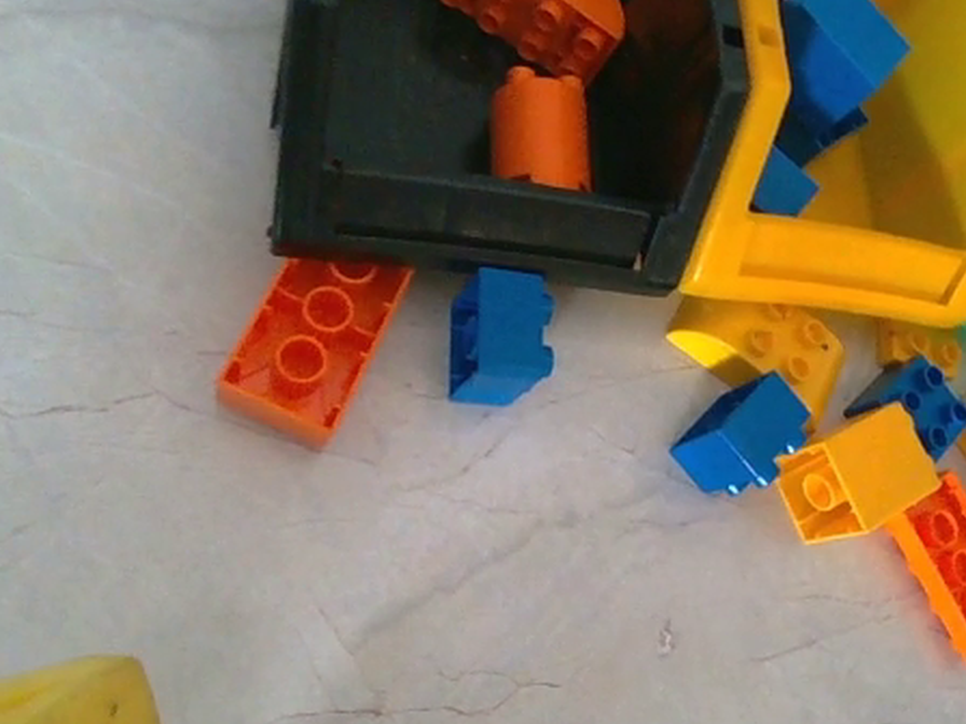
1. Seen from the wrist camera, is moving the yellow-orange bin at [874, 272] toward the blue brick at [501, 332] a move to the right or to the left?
Left.
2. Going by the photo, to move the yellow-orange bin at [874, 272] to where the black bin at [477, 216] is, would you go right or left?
Left.
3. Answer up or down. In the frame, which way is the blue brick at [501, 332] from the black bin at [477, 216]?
Down.
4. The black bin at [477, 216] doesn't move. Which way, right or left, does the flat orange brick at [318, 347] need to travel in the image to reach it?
Right.
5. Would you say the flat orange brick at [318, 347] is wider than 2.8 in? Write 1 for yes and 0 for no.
0
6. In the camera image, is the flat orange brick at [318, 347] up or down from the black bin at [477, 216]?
Down.
